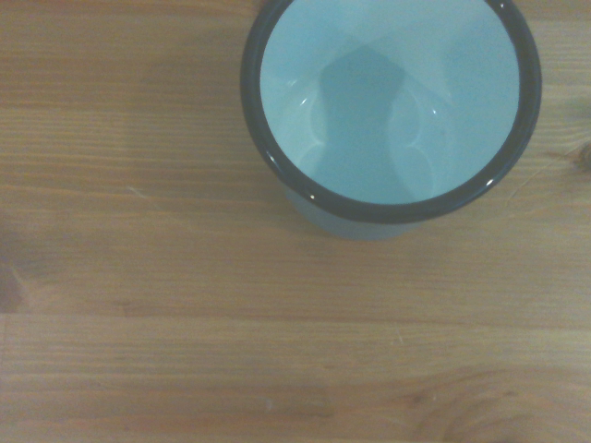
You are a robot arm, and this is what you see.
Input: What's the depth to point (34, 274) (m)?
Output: 0.245 m.
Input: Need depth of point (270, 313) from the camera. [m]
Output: 0.239 m.
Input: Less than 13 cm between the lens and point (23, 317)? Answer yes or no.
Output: No.
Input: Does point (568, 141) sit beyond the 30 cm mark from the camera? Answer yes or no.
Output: No.
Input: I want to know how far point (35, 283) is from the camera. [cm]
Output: 24.4 cm.
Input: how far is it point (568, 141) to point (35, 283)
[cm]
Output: 23.9 cm.
